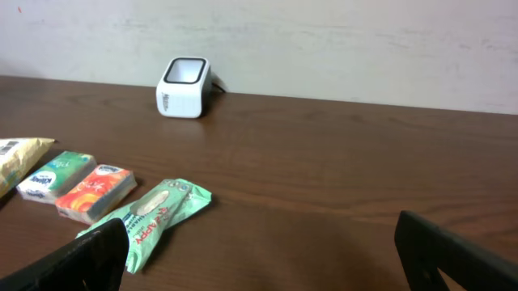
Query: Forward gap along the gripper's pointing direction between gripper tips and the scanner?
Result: about 15.9 in
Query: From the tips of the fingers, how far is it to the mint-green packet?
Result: about 8.0 in
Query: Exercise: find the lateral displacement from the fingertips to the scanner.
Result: 5.4 in to the left
